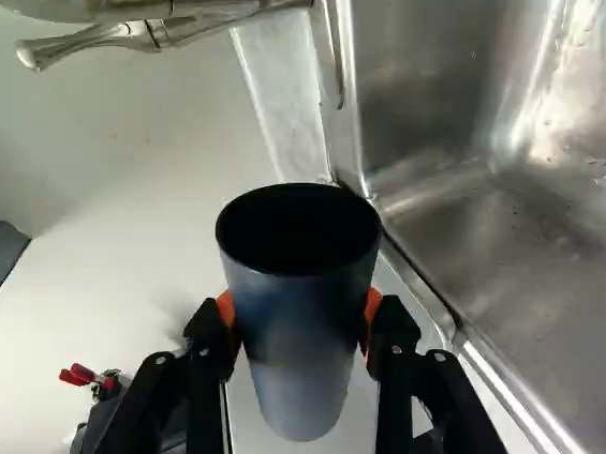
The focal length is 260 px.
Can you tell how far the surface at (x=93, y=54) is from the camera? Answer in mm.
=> 316mm
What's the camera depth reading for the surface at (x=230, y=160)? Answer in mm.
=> 448mm
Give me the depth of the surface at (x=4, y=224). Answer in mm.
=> 379mm
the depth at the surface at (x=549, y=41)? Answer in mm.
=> 261mm
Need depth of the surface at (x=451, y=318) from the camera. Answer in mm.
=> 241mm
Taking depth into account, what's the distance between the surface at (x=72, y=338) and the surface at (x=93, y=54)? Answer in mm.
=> 611mm
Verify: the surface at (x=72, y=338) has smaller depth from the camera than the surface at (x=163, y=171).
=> No
